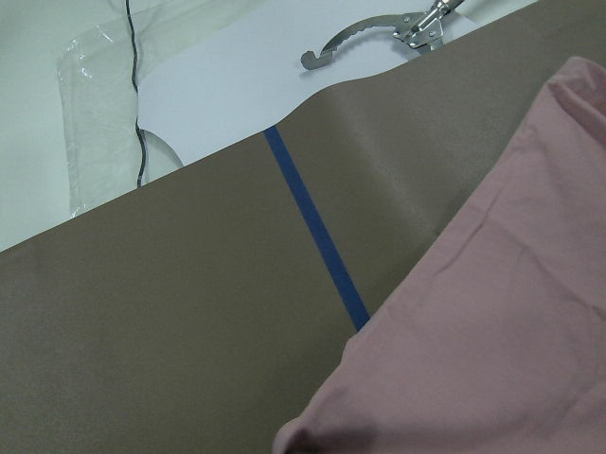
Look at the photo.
### How much distance separates the camera from the spot at (467, 232)? Use a full sentence.
In camera coordinates, the spot at (467, 232) has a depth of 258 mm.

### Which is nearer to the camera, would you say: the spot at (14, 350) or the spot at (510, 337)? Use a full sentence.
In the depth comparison of the spot at (14, 350) and the spot at (510, 337), the closer one is the spot at (510, 337).

### how far away is the spot at (14, 350) from the spot at (467, 232)
Use a full sentence.
The distance from the spot at (467, 232) to the spot at (14, 350) is 298 mm.

### What is the distance between the spot at (219, 192) and the spot at (510, 337), measured point to point? Use a full sentence.
Measured point to point, the spot at (219, 192) and the spot at (510, 337) are 203 mm apart.

### distance camera the spot at (280, 342)
Use a full sentence.
In this image, the depth of the spot at (280, 342) is roughly 253 mm.

### Give me the range from the camera to the spot at (219, 192). Use a full sentence.
The z-distance from the camera to the spot at (219, 192) is 311 mm.

### Can you tell how far the spot at (545, 113) is from the camera? Use a full sentence.
Looking through the camera, the spot at (545, 113) is about 283 mm away.

### Estimate how far from the lens the spot at (366, 193) is. Use a full sentence.
The camera depth at the spot at (366, 193) is 285 mm.

